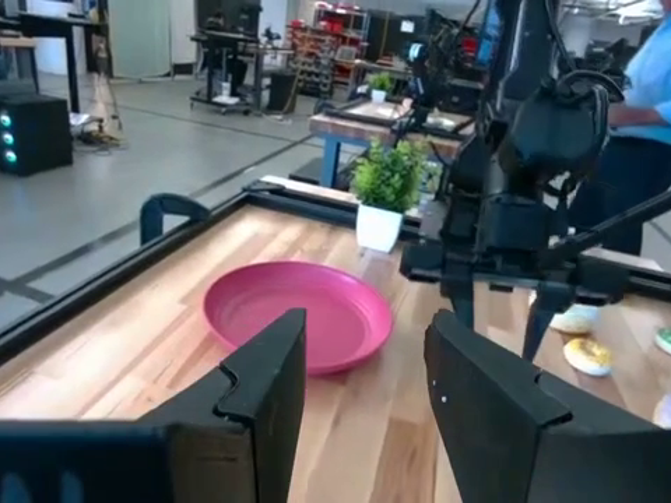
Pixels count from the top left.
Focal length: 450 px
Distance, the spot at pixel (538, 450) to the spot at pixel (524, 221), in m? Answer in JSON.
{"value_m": 0.331}
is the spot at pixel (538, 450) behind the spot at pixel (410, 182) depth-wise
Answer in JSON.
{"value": false}
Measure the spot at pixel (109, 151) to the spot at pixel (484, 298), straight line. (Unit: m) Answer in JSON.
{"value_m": 4.431}
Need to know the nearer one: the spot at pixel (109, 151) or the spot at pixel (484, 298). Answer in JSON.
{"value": "spot at pixel (484, 298)"}
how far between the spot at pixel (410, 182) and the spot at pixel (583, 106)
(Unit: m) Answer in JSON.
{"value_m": 0.320}
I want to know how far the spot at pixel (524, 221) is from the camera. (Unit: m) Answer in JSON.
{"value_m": 0.363}
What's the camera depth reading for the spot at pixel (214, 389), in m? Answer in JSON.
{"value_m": 0.066}
